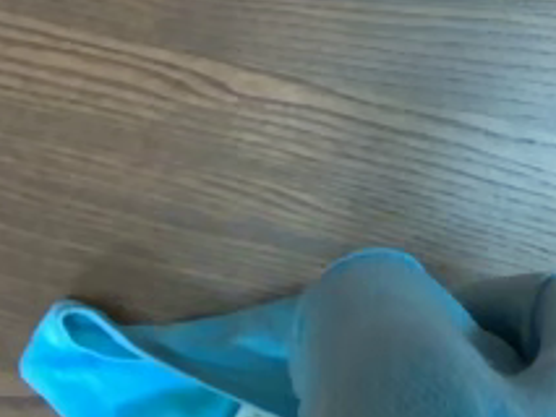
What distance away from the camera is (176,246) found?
41.7cm

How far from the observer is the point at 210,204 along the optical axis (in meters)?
0.414

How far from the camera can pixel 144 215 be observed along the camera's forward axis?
1.376 feet

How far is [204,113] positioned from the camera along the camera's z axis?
1.359 feet

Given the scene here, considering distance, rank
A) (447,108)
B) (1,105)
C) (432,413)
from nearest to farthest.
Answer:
(432,413), (447,108), (1,105)

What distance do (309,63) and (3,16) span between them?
5.56 inches

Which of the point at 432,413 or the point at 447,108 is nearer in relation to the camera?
the point at 432,413

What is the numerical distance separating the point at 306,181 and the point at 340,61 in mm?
59

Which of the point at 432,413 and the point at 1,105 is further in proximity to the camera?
the point at 1,105

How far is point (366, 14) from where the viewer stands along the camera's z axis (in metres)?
0.401

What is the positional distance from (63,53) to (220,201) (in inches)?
3.92

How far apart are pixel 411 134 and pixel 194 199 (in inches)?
4.13

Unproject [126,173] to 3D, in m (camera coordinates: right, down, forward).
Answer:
(-0.067, -0.017, 0.421)

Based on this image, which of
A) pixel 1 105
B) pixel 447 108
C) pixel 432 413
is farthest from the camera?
pixel 1 105

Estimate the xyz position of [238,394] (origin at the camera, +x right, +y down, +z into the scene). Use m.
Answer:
(-0.015, 0.080, 0.380)

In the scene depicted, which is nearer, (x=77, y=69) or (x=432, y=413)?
(x=432, y=413)

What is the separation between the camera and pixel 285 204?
1.340 ft

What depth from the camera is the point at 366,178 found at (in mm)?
402

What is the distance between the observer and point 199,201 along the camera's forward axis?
41.5 centimetres

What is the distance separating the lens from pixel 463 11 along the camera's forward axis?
39.3 centimetres

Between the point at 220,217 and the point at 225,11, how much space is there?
9.6 centimetres

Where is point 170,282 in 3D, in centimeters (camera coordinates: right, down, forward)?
(-4.7, 3.4, 41.8)

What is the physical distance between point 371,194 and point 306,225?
3.4 centimetres
